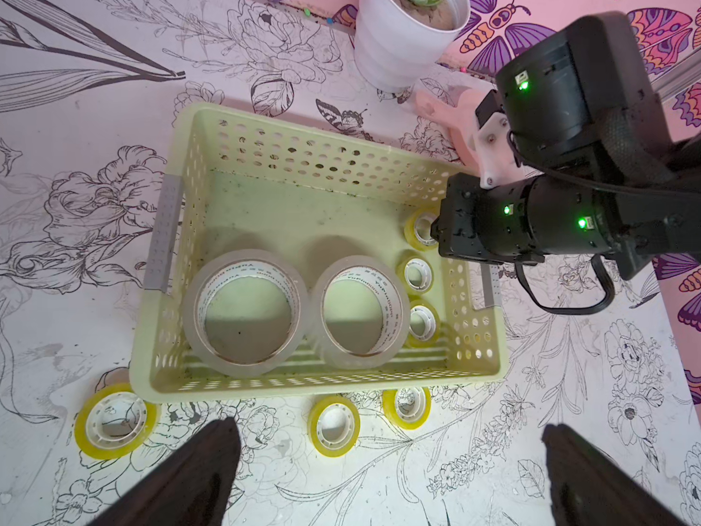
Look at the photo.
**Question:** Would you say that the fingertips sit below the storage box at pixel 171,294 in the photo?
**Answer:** Yes.

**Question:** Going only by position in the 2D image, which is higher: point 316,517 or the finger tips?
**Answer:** The finger tips are higher in the 2D image.

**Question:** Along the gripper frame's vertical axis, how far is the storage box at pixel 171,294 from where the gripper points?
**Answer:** Move 40 millimeters down.

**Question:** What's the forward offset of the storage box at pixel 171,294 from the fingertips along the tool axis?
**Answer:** That'd be 134 millimeters.

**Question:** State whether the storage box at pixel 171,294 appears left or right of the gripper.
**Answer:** Should be left.

